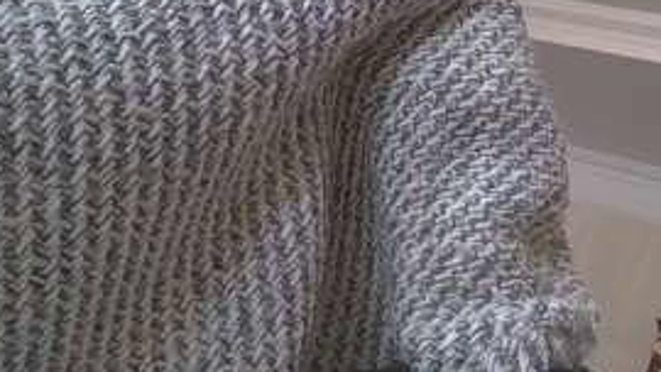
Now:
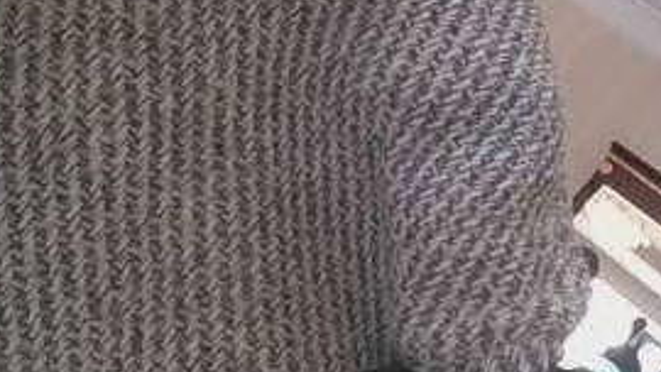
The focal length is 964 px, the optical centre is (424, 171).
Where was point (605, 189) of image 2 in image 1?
out of view
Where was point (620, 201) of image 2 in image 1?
out of view
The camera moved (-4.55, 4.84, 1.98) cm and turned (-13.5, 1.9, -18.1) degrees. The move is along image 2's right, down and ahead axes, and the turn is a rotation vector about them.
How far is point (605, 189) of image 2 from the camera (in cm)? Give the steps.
In image 1: out of view, so can't triangulate
Depth: about 375.1 cm
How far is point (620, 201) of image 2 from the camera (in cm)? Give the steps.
In image 1: out of view, so can't triangulate
Depth: about 372.0 cm
